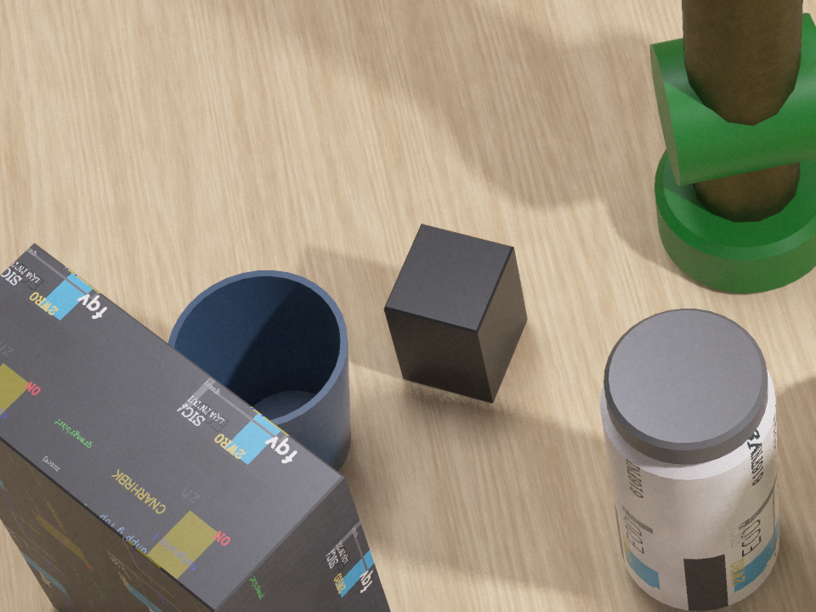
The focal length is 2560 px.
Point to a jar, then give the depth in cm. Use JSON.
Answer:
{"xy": [693, 458], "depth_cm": 93.0}

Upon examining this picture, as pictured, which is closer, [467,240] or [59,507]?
[59,507]

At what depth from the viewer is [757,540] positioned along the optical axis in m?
1.00

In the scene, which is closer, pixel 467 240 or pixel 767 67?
pixel 767 67

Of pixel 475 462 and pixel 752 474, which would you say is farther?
pixel 475 462

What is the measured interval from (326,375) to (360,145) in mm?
139

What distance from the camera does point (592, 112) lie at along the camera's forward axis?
46.41 inches

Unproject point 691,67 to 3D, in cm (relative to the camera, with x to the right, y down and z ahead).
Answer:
(11.2, -9.5, 101.5)

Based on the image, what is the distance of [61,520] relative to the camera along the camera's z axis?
3.011 ft

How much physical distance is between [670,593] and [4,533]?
291 mm

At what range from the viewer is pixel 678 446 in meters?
0.93

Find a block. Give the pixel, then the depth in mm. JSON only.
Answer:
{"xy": [456, 313], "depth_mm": 1060}

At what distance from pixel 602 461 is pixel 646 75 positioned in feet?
0.66

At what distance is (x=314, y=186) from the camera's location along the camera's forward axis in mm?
1178

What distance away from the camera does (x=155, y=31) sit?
4.065 feet

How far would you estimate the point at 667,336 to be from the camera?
948 mm

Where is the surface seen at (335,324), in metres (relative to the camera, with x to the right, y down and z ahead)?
(-0.030, 0.007, 1.050)

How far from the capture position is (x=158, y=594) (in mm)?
889

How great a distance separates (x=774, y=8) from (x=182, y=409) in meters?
0.27
